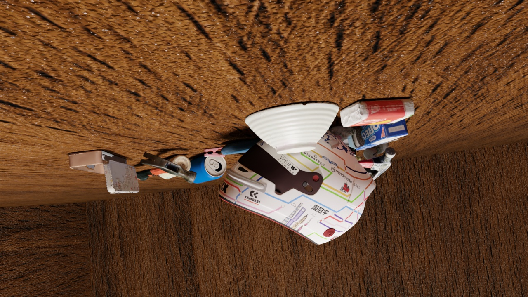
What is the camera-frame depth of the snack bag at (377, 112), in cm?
70.9
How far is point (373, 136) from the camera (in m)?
0.885
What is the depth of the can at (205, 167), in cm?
114.0
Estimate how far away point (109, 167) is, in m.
0.867
